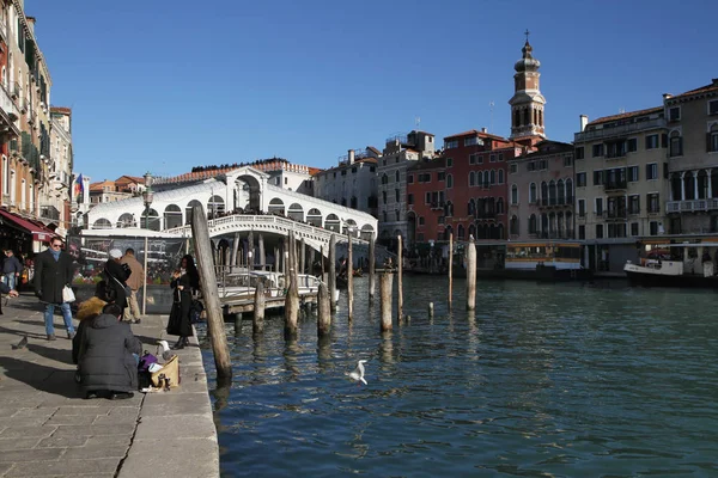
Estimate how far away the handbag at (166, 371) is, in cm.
726.6
